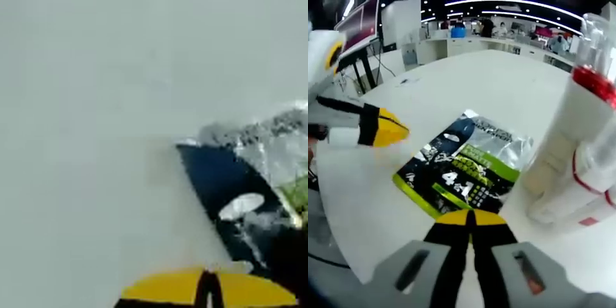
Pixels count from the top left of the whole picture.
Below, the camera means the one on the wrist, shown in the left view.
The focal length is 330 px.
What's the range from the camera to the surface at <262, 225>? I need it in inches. 6.4 in
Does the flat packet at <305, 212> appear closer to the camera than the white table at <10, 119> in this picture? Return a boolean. true
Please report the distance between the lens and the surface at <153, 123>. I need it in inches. 8.9 in
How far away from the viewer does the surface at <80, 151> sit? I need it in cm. 21.6 cm
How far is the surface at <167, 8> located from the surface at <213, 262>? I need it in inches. 11.3 in
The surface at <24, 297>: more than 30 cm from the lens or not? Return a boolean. false
